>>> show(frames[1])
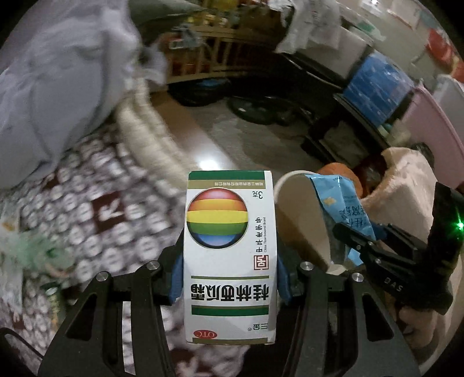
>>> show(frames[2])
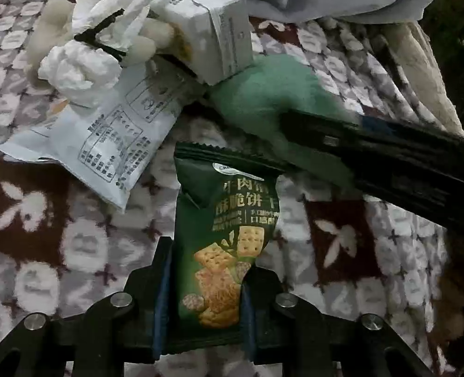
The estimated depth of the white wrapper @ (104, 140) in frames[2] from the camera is 13.0 centimetres.
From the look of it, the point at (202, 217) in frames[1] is 9.6 centimetres from the camera.
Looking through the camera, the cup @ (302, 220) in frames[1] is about 55.8 centimetres away.
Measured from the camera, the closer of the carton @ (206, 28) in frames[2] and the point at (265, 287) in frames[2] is the point at (265, 287) in frames[2].
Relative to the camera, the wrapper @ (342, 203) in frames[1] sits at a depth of 16.0 centimetres.
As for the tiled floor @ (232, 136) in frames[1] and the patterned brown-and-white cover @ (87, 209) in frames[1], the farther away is the tiled floor.
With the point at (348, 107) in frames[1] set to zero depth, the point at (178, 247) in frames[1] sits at -61.5 centimetres.
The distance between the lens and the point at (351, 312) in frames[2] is 15.7 centimetres.
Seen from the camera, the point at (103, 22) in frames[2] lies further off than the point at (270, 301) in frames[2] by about 2.2 centimetres.
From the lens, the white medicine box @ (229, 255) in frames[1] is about 9.0 centimetres away.
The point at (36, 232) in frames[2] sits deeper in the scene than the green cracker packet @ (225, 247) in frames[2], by 2.5 centimetres.
